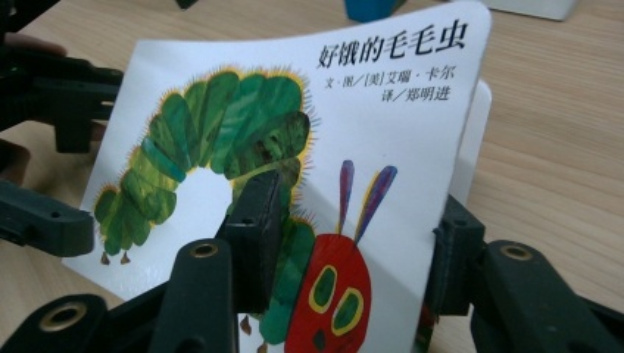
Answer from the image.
What is the depth value of the surface at [28, 68] (millimeters)?
172 millimetres
Identify whichever of the cover located at [258, 133] and the surface at [423, 140] lies farther from the camera.
the cover located at [258, 133]
How far away from the viewer does the surface at [352, 113] sit (millimeters)?
89 millimetres
Depth of the surface at [449, 47] from the viewer (millimeters)?
92 millimetres
Depth of the surface at [315, 278] from the viewer (millimeters)?
86 millimetres
